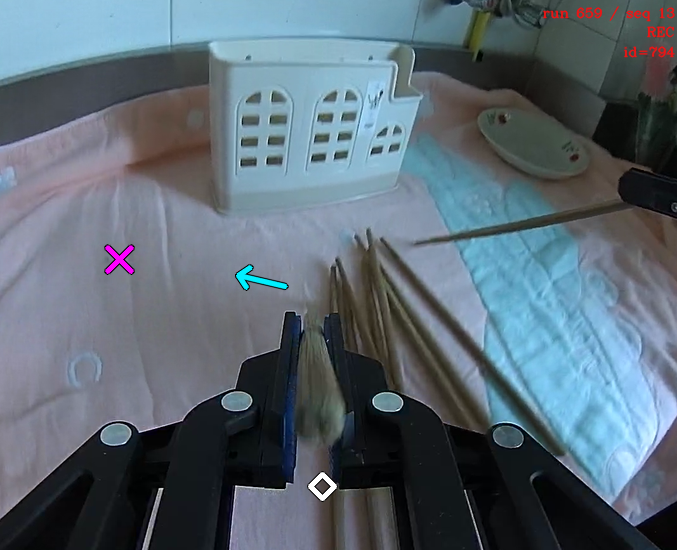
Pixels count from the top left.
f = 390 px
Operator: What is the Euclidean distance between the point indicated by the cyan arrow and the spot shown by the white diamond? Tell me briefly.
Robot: ~6.6in
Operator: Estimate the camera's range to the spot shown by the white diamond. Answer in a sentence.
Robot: I'd estimate 7.9in.
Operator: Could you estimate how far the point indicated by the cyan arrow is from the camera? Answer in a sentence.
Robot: It's 11.5in away.
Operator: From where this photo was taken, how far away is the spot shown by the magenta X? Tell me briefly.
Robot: 10.9in, roughly.
